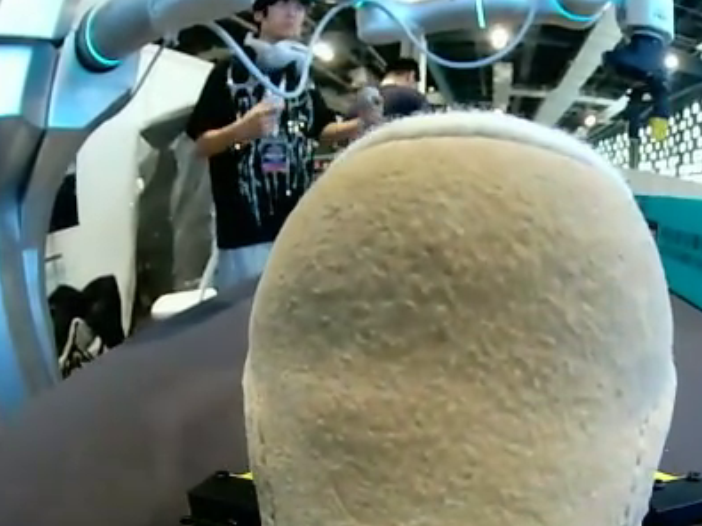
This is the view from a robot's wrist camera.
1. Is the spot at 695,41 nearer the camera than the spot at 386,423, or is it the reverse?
the spot at 386,423
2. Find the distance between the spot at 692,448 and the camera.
roughly 10.9 centimeters
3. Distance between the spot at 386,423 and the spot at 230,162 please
roughly 109.0 centimeters
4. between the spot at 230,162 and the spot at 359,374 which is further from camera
the spot at 230,162
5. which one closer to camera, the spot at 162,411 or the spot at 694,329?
the spot at 162,411
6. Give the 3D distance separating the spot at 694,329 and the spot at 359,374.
roughly 38.6 centimeters
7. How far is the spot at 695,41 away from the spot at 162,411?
roughly 638.2 centimeters
